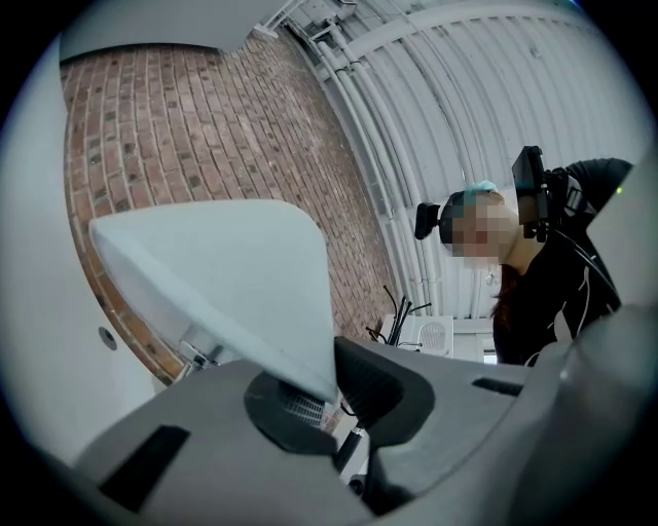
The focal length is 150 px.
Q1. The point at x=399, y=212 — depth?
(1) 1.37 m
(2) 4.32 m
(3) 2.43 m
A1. 1

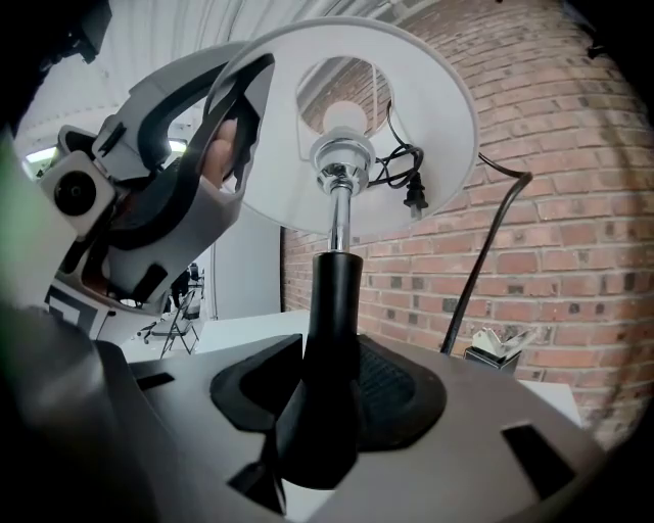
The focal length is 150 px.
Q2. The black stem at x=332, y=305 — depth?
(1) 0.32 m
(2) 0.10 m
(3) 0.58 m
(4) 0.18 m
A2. 2

